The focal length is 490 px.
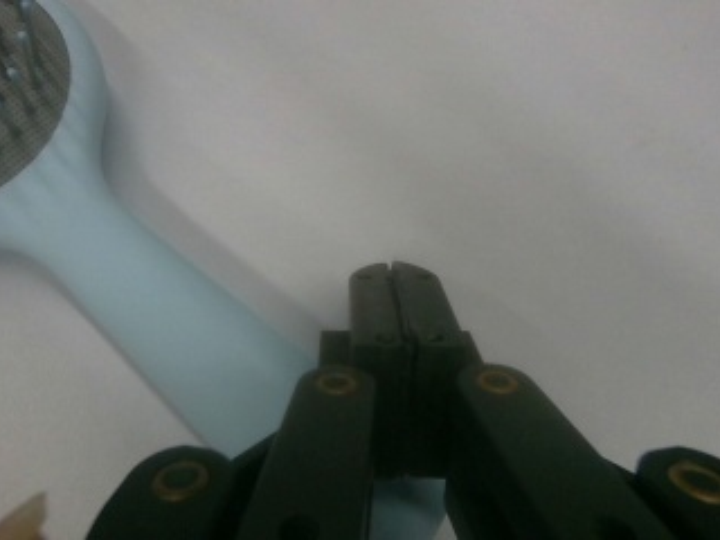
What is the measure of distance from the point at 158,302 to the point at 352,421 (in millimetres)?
50

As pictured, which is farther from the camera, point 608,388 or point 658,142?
point 658,142

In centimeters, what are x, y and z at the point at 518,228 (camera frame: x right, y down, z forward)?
(4.5, -1.2, 14.0)

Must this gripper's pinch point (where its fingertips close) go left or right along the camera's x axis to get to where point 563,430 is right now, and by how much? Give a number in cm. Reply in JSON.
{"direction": "right", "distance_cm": 2.0}

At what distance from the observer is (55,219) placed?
9.0 centimetres

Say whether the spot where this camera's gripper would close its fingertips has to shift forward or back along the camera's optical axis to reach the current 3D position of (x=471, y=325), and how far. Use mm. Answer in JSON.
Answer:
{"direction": "forward", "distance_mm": 19}

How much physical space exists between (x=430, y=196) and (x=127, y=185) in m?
0.082

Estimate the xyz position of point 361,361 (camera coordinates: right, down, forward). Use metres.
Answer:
(0.000, 0.015, 0.079)

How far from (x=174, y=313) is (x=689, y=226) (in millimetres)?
148

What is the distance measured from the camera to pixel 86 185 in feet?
0.306

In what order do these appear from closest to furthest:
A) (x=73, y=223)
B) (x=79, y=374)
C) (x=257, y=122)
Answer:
1. (x=73, y=223)
2. (x=79, y=374)
3. (x=257, y=122)

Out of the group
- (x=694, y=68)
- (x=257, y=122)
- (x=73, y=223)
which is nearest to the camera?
(x=73, y=223)

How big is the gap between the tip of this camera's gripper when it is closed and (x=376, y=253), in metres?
0.024

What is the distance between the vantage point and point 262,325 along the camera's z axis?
3.82 inches

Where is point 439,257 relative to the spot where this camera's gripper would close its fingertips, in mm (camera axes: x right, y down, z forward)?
(16, -12, 22)

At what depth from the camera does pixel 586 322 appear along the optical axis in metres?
0.137

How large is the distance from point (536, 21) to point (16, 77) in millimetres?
145

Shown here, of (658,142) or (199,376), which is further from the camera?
(658,142)

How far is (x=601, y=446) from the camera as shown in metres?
0.130

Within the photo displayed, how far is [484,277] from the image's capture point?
13.6 cm

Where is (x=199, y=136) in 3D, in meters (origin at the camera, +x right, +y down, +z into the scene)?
(-0.044, -0.037, 0.133)

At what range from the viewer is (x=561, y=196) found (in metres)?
0.145

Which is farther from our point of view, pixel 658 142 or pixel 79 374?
pixel 658 142

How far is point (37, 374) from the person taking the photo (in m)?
0.113

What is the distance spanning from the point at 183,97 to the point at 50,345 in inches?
2.90

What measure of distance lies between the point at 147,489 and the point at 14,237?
62mm

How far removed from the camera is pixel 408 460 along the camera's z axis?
81 millimetres
